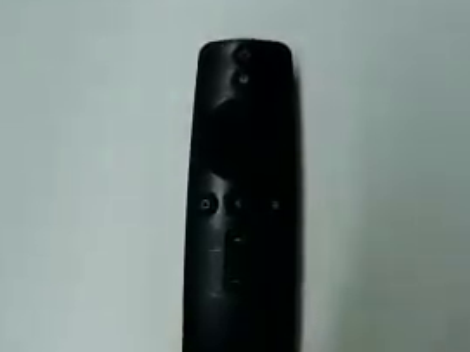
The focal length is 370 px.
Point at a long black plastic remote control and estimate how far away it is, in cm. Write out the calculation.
Pixel: (243, 241)
Endpoints: (186, 240), (300, 247)
Size in pixels = sqrt((300 - 186)^2 + (247 - 240)^2) = 114 px
True size: about 3.7 cm
Distance from the camera = focal length * true size / size in pixels = 370 * 3.7 / 114 = 12.0 cm
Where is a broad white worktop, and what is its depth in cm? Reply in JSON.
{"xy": [16, 207], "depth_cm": 14.2}
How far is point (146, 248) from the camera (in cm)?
13.5
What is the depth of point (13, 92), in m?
0.154
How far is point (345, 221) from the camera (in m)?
0.133
